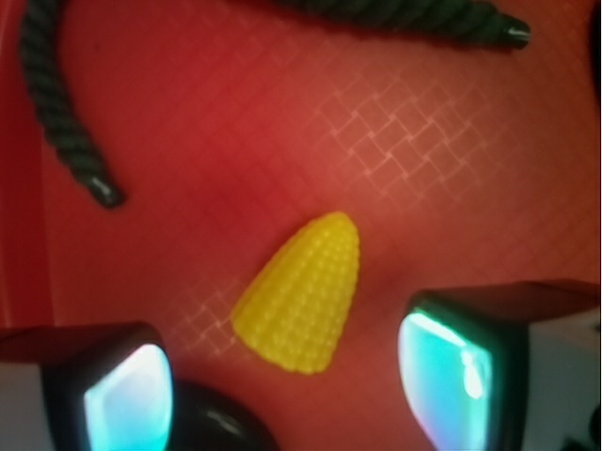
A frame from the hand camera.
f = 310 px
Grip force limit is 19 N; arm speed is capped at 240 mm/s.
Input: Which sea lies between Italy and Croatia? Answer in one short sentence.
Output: The Adriatic Sea lies between Italy and Croatia.
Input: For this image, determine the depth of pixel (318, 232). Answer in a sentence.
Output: Along the camera's viewing axis, pixel (318, 232) is 8.3 cm out.
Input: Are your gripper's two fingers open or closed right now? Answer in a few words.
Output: Open, with a gap between
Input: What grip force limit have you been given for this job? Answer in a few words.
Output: 19 N
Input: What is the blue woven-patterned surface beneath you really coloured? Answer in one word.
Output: Red
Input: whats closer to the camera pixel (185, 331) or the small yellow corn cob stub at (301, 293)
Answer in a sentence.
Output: In the comparison between pixel (185, 331) and the small yellow corn cob stub at (301, 293), the closer to the camera is the small yellow corn cob stub at (301, 293).
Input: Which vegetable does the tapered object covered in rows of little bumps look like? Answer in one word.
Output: Corn
